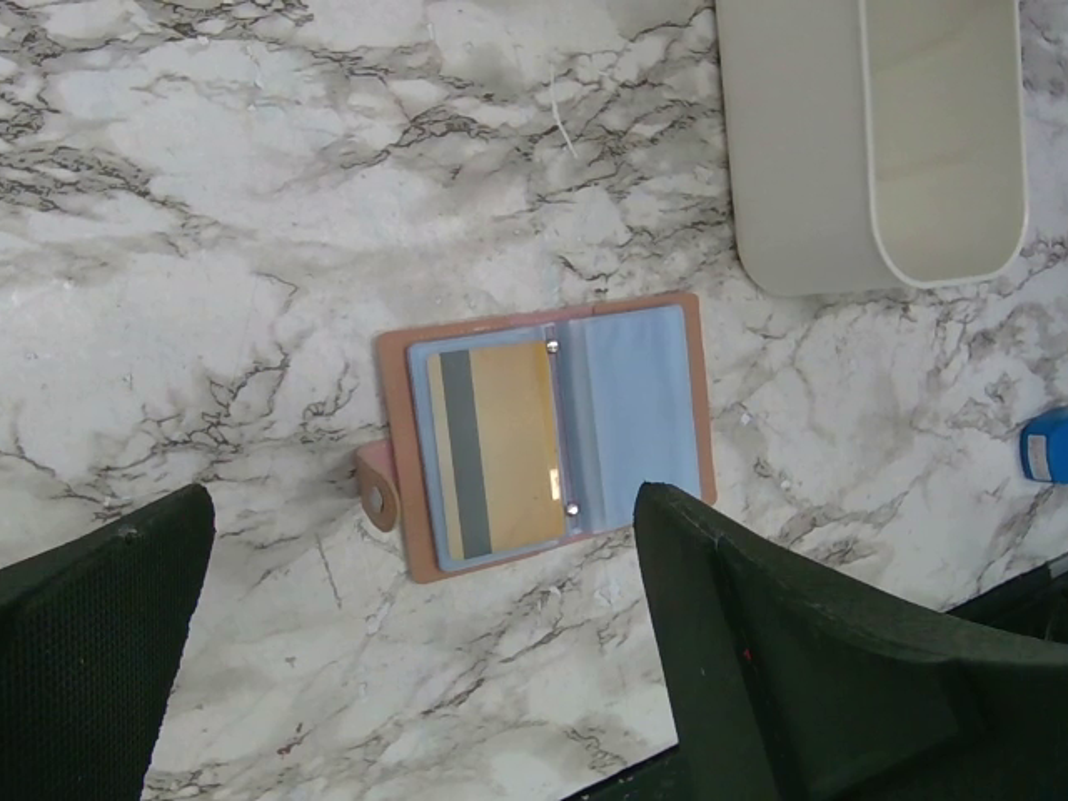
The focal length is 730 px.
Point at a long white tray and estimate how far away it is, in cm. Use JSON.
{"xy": [796, 151], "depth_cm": 31.1}
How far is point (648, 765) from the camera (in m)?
0.353
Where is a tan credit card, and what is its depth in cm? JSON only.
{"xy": [499, 448], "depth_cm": 30.2}
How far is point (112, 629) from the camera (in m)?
0.104
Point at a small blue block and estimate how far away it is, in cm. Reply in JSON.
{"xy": [1063, 446], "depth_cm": 44.7}
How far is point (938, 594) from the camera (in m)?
0.433
